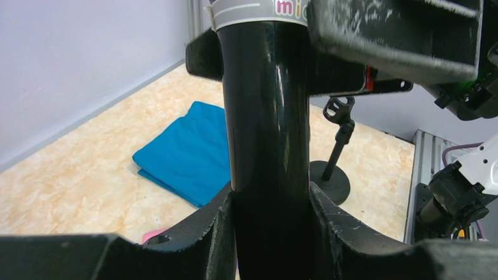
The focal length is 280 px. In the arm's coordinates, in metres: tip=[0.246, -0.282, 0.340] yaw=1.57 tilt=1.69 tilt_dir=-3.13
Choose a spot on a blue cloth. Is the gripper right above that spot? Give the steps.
Blue cloth: pixel (183, 160)
Spot straight below the gripper: (273, 188)
Error right in the image ≈ -0.148 m
Error up in the image ≈ 0.290 m
Image right, in the arm's axes = (cos(yaw), sin(yaw)) = (cos(1.57), sin(1.57)) = (0.001, 1.000)
Image up, in the arm's axes = (-sin(yaw), cos(yaw)) = (-1.000, 0.001)
Move = error right · image right + error up · image up = -0.148 · (0.001, 1.000) + 0.290 · (-1.000, 0.001) = (-0.290, -0.148) m
Goal = tip + move = (0.246, -0.282) + (-0.290, -0.148) = (-0.044, -0.430) m
Distance to move = √((-0.290)² + (-0.148)²) = 0.326 m
Lined up (within 0.02 m)? 0.326 ≥ 0.02, so no
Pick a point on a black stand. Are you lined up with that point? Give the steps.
Black stand: pixel (327, 175)
Spot straight below the gripper: (273, 188)
Error right in the image ≈ 0.141 m
Error up in the image ≈ 0.281 m
Image right, in the arm's axes = (cos(yaw), sin(yaw)) = (cos(1.57), sin(1.57)) = (0.001, 1.000)
Image up, in the arm's axes = (-sin(yaw), cos(yaw)) = (-1.000, 0.001)
Move = error right · image right + error up · image up = 0.141 · (0.001, 1.000) + 0.281 · (-1.000, 0.001) = (-0.281, 0.141) m
Goal = tip + move = (0.246, -0.282) + (-0.281, 0.141) = (-0.035, -0.141) m
Distance to move = √((-0.281)² + 0.141²) = 0.314 m
Lined up (within 0.02 m)? 0.314 ≥ 0.02, so no
